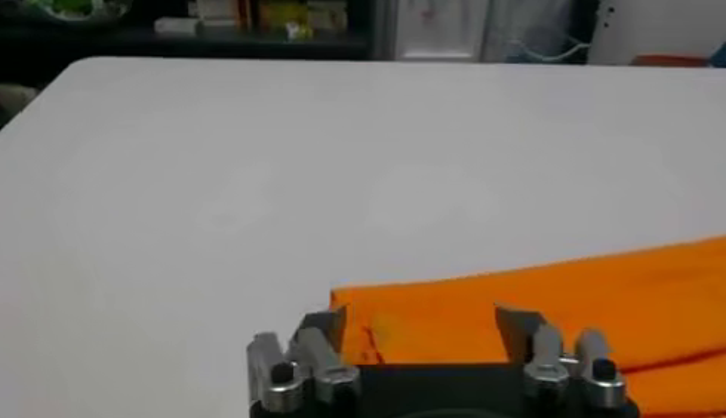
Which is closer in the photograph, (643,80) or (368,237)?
(368,237)

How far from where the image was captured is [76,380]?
27.1cm

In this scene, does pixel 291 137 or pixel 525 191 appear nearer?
pixel 525 191

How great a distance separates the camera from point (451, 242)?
363 millimetres

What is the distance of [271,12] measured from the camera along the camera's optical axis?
5.805ft

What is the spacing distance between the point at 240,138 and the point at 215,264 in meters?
0.173

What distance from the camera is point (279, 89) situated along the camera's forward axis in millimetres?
568

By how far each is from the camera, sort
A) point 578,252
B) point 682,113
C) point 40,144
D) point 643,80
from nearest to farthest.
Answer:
point 578,252, point 40,144, point 682,113, point 643,80

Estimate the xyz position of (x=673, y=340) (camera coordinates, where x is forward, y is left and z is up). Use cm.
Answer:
(28.5, -19.3, -8.1)

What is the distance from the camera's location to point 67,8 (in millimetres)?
1591

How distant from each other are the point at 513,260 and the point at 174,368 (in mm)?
230

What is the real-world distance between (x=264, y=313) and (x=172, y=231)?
110mm

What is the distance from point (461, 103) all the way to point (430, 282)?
29.5cm

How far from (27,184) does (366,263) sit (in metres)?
0.285

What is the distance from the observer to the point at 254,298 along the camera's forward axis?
12.50 inches

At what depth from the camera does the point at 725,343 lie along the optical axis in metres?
0.284

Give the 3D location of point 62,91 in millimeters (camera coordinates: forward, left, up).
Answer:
(549, 322, 127)

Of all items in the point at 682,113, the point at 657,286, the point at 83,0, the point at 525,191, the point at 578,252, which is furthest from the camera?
the point at 83,0

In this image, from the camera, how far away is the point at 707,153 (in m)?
0.482

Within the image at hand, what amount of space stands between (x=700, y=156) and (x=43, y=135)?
25.46 inches

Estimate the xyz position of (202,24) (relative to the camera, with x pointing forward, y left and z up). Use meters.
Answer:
(1.723, 0.552, 0.638)

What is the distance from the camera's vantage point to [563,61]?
1794 millimetres

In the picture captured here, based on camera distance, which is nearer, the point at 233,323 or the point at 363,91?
the point at 233,323
